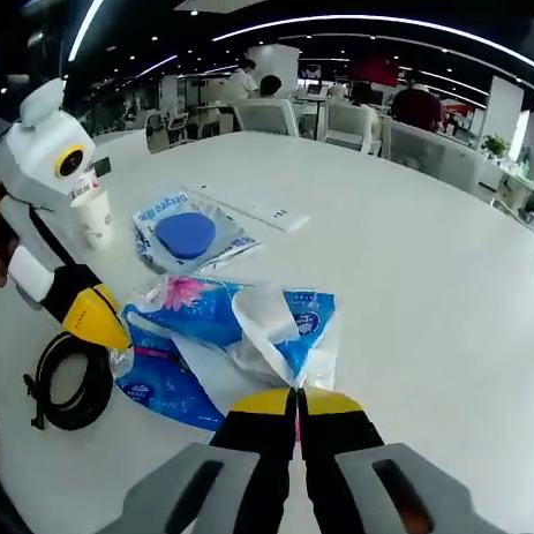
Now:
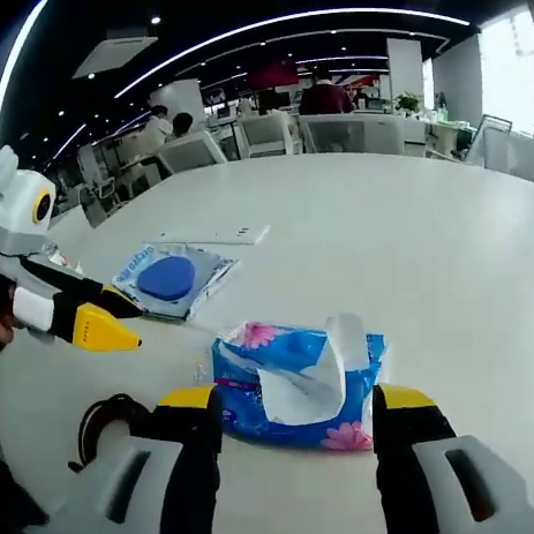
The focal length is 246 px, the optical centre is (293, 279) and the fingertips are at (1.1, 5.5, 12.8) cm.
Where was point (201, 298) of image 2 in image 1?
[206, 268]
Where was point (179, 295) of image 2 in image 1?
[188, 256]
